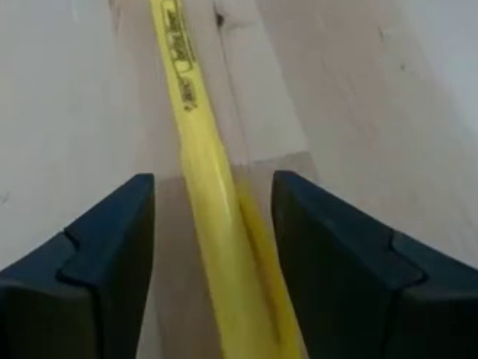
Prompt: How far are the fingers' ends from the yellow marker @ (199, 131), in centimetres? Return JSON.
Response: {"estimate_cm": 2.0}

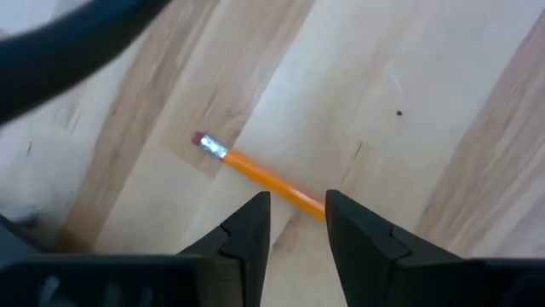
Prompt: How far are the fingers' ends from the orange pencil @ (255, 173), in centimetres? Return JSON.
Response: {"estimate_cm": 3.8}

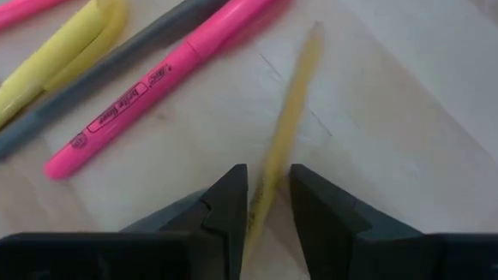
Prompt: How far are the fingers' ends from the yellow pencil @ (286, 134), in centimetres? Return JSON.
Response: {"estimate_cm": 1.7}

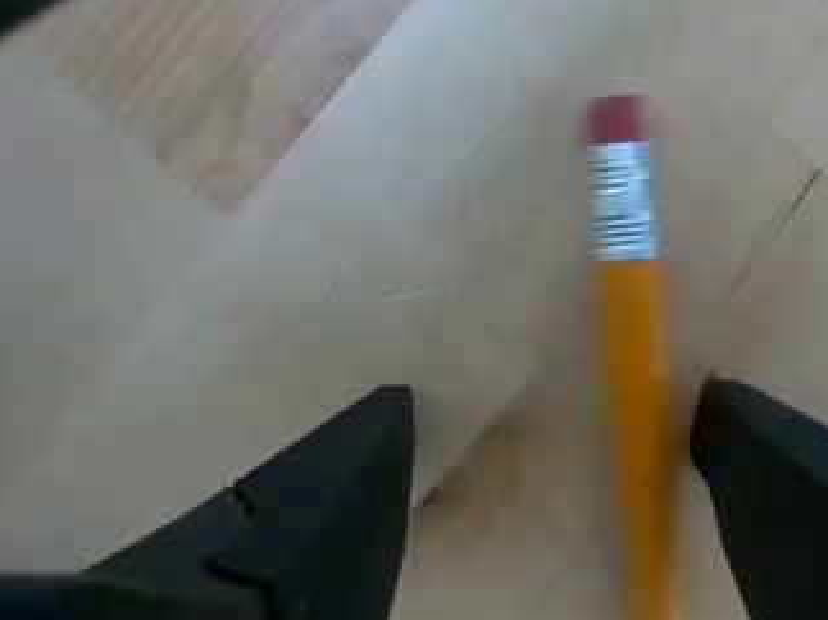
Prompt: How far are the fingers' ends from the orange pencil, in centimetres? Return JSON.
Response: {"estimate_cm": 0.9}

